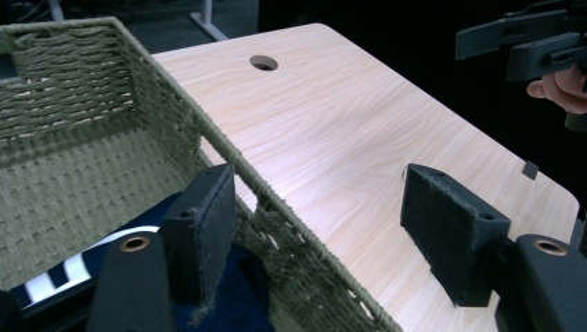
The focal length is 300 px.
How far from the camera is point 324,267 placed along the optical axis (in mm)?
180

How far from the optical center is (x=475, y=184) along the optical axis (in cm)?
44.6

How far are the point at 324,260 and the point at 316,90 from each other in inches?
14.61

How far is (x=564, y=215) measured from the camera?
0.451 metres

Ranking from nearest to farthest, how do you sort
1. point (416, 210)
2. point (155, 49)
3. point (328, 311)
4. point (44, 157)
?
point (416, 210), point (328, 311), point (44, 157), point (155, 49)

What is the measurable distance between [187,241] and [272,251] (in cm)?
17.0

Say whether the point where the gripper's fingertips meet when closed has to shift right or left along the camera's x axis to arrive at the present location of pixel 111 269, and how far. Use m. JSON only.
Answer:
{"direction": "left", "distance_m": 0.045}

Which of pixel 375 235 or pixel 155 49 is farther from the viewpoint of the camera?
pixel 155 49

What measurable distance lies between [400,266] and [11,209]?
37.2cm

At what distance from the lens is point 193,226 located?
0.068m

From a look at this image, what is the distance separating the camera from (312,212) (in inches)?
13.36

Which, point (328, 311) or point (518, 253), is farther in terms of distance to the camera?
point (328, 311)

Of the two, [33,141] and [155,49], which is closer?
[33,141]

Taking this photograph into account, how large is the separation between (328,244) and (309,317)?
0.321 feet

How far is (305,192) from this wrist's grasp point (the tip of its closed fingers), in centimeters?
24.2

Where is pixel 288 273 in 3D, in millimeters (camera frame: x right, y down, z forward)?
(-4, 80, 225)

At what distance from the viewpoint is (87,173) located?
11.69 inches

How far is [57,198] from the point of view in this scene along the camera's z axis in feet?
0.900

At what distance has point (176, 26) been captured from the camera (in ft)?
6.037

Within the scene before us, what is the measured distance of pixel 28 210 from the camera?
261 mm

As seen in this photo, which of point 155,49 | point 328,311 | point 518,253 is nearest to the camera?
point 518,253

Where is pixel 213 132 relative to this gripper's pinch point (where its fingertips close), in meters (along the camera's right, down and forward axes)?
(-0.067, -0.032, 0.104)

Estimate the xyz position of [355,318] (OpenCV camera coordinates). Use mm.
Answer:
(37, 92, 179)

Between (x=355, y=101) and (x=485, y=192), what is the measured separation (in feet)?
0.794

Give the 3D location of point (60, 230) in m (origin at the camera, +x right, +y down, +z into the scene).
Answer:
(-0.201, 0.055, 0.257)

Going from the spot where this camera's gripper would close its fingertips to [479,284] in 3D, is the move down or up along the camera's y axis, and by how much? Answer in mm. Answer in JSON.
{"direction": "down", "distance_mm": 22}

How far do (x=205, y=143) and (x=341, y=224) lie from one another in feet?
0.619
